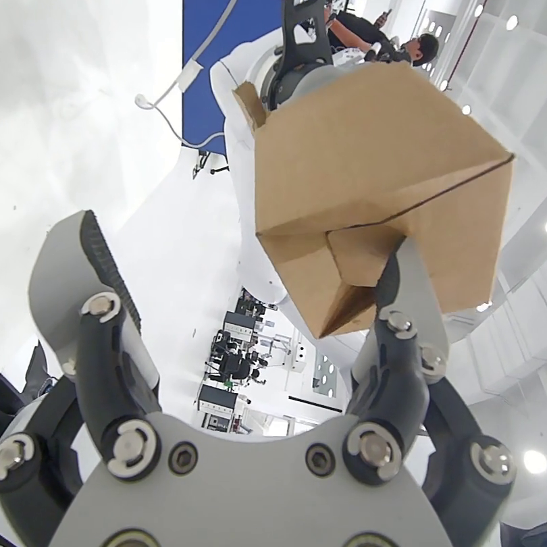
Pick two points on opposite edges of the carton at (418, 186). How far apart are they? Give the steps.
True size ≈ 8.3 cm
Edges: (255, 217), (512, 169)
Size in the image = sqrt((512 - 255)^2 + (217 - 169)^2) = 261 px
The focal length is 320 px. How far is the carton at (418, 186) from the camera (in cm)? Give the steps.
Depth = focal length * true size / size in the image = 320 * 8.3 / 261 = 10.2 cm
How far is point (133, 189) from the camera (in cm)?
50.0
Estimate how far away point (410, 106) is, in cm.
12.5
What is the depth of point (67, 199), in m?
0.352
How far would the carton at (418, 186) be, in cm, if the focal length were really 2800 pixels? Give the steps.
Depth = focal length * true size / size in the image = 2800 * 8.3 / 261 = 89.0 cm
